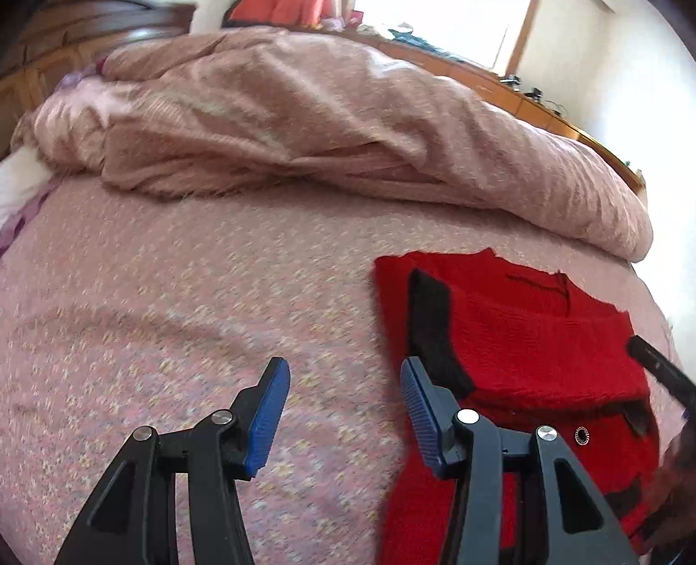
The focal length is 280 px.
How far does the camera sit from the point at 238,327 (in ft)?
0.671

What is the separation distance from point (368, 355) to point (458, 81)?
2113 millimetres

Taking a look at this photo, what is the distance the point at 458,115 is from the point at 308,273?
27.3 centimetres

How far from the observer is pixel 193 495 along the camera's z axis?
4.2cm

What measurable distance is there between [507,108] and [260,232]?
219.2 centimetres

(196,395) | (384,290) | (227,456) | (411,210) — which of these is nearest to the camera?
(227,456)

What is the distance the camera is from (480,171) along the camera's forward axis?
0.324 m

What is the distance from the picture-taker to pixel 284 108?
27.3cm

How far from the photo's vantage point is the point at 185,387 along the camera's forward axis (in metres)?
0.164

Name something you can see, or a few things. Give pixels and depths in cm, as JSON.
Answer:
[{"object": "bed", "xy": [164, 305], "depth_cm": 20.3}]

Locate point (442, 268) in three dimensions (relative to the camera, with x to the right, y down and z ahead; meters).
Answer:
(0.099, -0.015, 0.281)

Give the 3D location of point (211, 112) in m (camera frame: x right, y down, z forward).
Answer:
(-0.165, -0.208, 0.264)

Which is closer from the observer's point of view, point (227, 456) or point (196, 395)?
point (227, 456)

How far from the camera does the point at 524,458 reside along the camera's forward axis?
59 mm

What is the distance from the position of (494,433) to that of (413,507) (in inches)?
4.58

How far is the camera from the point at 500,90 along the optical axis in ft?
4.815

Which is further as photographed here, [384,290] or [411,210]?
[411,210]

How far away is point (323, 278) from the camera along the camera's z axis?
0.261 metres
